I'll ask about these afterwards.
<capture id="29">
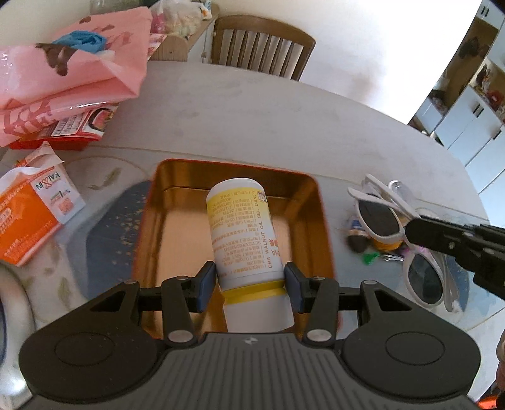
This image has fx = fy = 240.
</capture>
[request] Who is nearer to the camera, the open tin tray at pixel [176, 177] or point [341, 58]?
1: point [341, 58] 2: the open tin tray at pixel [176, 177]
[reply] 2
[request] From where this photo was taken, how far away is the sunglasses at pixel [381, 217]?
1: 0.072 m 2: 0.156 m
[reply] 2
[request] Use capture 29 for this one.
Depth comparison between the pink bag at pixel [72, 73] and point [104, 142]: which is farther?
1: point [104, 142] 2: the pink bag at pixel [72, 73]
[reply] 1
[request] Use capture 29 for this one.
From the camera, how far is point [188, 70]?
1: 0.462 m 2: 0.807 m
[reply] 1
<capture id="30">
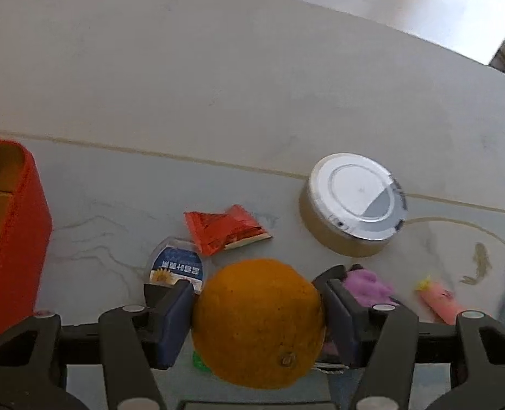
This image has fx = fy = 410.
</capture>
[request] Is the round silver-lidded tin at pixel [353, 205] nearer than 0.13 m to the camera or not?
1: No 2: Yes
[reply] 1
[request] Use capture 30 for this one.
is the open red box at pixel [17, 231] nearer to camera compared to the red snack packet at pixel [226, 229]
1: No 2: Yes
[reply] 2
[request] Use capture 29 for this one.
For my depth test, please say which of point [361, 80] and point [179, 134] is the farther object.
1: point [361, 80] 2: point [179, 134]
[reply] 1
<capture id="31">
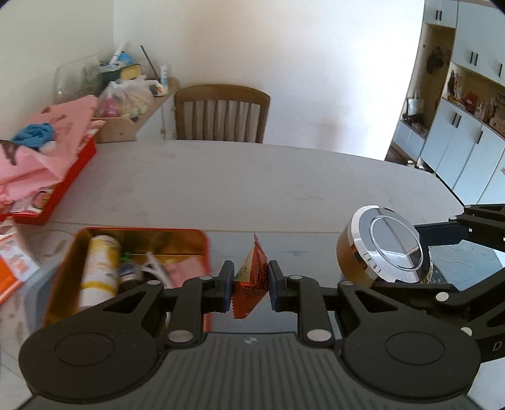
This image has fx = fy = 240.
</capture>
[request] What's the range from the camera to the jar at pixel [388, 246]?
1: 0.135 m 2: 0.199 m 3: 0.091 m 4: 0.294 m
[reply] 1
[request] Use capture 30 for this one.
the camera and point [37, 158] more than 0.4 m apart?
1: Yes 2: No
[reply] 2
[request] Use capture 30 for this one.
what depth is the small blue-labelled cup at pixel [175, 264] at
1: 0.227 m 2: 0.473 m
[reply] 1
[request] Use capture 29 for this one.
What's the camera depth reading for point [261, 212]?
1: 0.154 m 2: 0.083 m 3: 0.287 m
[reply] 1
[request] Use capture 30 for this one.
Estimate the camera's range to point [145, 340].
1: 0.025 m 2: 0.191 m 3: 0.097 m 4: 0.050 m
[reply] 3
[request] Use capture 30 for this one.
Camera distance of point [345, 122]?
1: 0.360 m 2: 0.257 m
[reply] 1
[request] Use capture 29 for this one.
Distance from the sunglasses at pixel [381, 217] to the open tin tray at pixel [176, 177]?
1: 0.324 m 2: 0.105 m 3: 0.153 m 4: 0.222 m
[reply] 4
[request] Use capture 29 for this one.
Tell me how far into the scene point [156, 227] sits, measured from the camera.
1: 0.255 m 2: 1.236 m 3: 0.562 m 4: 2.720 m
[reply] 1
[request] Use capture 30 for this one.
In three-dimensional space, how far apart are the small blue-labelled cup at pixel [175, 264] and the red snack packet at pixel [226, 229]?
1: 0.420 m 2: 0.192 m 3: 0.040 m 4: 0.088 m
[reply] 3
